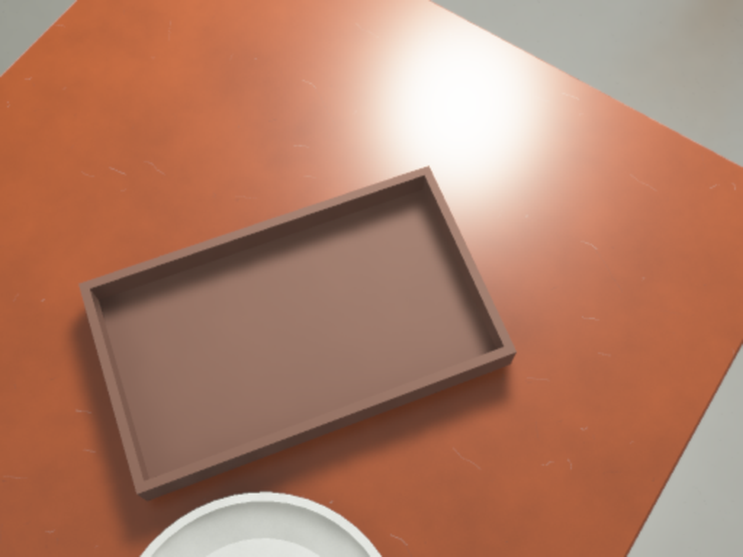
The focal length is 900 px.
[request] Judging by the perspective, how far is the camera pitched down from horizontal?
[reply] approximately 67°
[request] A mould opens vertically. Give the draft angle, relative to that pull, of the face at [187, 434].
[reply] approximately 90°
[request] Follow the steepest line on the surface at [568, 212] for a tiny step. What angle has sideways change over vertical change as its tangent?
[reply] approximately 90°
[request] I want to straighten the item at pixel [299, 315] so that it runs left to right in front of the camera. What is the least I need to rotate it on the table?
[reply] approximately 21°
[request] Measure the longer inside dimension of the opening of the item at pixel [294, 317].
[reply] approximately 0.223 m
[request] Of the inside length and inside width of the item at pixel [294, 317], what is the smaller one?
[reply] approximately 0.126 m
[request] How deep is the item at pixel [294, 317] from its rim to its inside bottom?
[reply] approximately 0.019 m
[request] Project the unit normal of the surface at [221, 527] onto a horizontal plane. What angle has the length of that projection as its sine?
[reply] approximately 27°
